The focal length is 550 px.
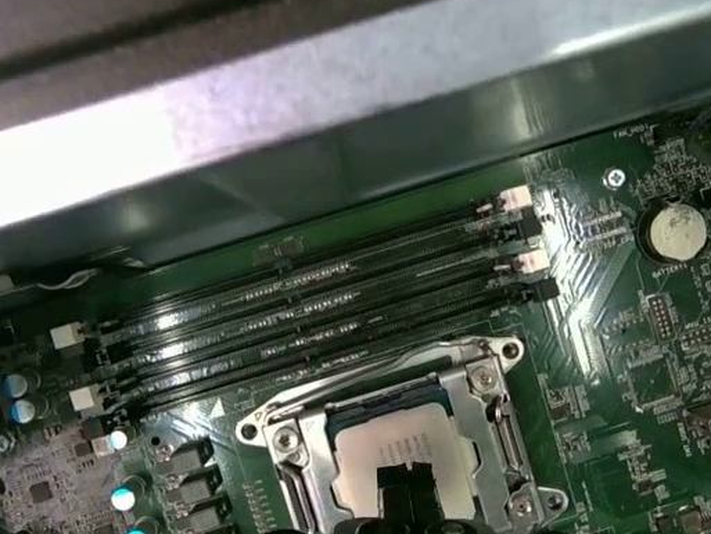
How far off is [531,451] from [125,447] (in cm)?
14.1

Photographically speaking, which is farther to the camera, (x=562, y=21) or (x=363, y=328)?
(x=363, y=328)

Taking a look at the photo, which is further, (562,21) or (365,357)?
(365,357)

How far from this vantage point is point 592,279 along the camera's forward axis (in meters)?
0.189

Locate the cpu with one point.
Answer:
(398,457)

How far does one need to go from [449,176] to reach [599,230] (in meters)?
0.056

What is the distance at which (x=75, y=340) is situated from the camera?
0.565 ft

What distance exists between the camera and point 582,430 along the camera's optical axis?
0.620 feet

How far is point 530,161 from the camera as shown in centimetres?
18.9

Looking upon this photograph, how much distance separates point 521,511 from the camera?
184 mm

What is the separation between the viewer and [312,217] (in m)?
0.189

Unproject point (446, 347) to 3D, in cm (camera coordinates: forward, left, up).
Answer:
(18.6, -3.1, -2.7)

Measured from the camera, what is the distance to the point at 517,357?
0.618 feet

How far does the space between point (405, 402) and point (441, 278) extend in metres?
0.044

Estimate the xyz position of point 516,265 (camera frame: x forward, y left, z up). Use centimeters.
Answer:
(17.5, -5.2, 0.0)

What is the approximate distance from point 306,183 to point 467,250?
0.077 meters

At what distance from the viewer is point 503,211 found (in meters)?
0.176
